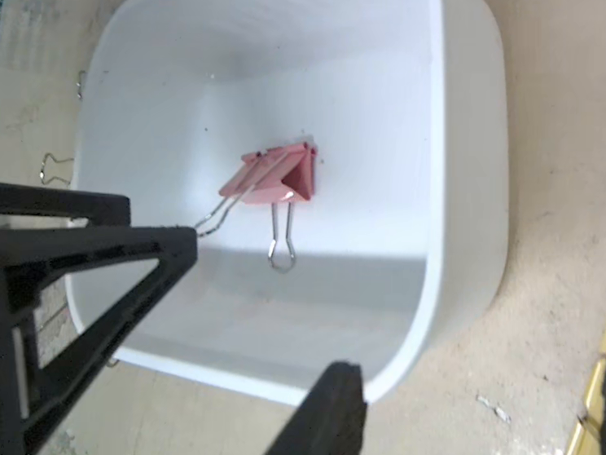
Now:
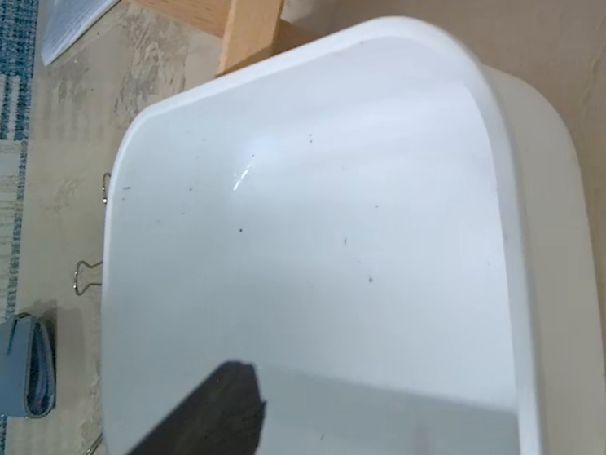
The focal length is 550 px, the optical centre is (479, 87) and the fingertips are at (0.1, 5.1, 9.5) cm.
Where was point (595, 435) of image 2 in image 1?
[492, 262]
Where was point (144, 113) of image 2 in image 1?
out of view
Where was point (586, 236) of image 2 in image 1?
[503, 105]
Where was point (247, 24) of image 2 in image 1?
out of view
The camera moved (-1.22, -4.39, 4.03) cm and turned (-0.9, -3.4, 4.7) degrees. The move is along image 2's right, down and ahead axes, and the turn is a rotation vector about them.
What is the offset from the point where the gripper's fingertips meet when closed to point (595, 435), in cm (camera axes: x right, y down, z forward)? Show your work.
Same point in image 1: (492, 262)
Lens distortion: small
Corrected for the turn = (492, 262) rotated by (0.9, 3.4, -4.7) degrees = (539, 250)
Shift in y = 250 − 435 = -185 px
Pixels from centre = 250 − 87 = 163 px
Depth = (focal length × move down − pixels from centre × move ahead) ÷ shift = (550 × (-4.39) − 163 × 4.03) ÷ (-185) = (-2414.5 − 656.89) ÷ (-185) = -3071.39 ÷ (-185) = 16.6 cm
Right of the camera ≈ 3.5 cm
Down from the camera ≈ 9.8 cm
From the fingertips = (right, down, depth) − fingertips = (3.5, 9.8, 16.6) − (0.1, 5.1, 9.5) = (3.4, 4.7, 7.1) cm
Between the fingers? no
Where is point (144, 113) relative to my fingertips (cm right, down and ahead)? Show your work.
Same point in image 1: out of view, so can't triangulate
Depth ≈ 25.9 cm
Right of the camera = (x − centre x) × depth ÷ focal length = (144 − 479) × 25.9 ÷ 550 = -15.8 cm
Down from the camera = (y − centre y) × depth ÷ focal length = (113 − 87) × 25.9 ÷ 550 = 1.2 cm
From the fingertips = (right, down, depth) − fingertips = (-15.8, 1.2, 25.9) − (0.1, 5.1, 9.5) = (-15.9, -3.9, 16.4) cm
Between the fingers? no
